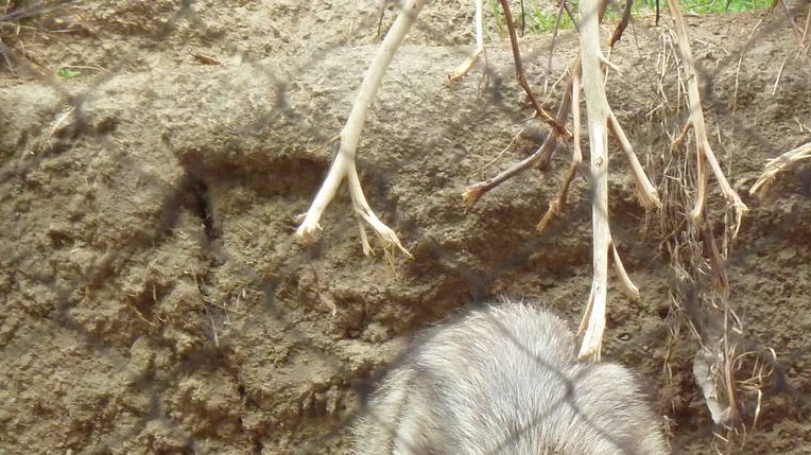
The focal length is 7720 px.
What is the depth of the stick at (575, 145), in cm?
980.0
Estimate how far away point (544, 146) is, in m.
9.770
